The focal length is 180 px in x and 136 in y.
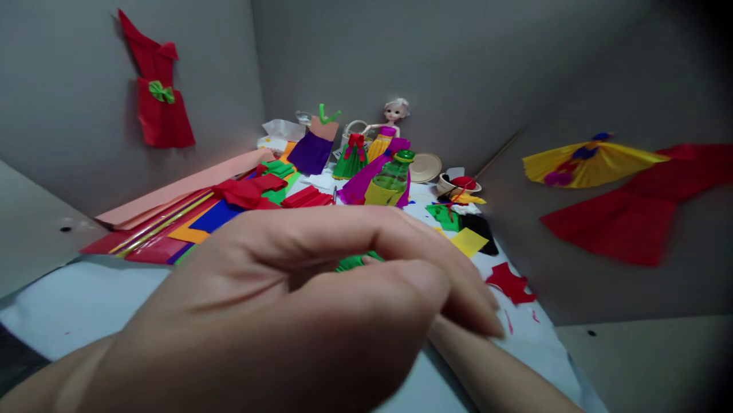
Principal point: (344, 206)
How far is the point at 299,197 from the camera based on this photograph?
437 millimetres

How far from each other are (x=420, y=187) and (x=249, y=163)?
579 mm

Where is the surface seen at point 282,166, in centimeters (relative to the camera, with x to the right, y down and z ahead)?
(-19.2, -16.5, 55.2)

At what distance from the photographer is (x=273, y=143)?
0.61 meters

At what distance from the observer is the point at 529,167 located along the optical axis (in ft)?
1.42

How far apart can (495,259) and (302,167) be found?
0.60m

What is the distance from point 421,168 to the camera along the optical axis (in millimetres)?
644

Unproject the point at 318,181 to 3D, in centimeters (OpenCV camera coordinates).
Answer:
(-8.2, -10.3, 54.9)

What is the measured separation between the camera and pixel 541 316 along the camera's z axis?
1.039 ft

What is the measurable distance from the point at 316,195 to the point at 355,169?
0.18 m

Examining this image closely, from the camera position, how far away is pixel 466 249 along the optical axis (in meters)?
0.42

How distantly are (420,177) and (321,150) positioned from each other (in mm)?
383

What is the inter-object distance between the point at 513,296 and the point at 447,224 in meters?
0.22

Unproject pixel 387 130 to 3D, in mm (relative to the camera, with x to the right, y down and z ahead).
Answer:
(124, -291, 514)

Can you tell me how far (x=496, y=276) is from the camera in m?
0.36

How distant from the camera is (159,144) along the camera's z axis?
31.7 centimetres

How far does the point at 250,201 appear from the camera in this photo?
37.9cm
